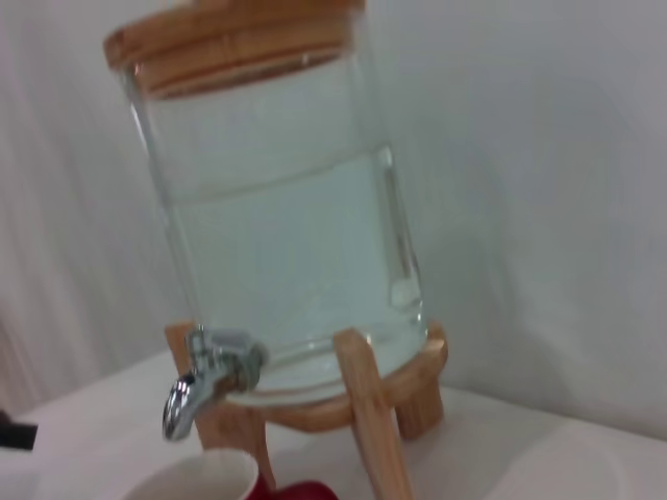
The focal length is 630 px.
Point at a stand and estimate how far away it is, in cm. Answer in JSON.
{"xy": [227, 426], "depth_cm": 46.1}
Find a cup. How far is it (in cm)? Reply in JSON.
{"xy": [219, 474], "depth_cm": 37.1}
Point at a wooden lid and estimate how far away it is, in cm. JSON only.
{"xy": [204, 46], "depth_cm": 31.5}
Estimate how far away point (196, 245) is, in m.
0.362
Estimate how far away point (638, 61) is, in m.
0.370
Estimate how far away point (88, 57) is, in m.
0.905
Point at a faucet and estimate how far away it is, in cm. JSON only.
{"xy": [227, 359], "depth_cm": 36.1}
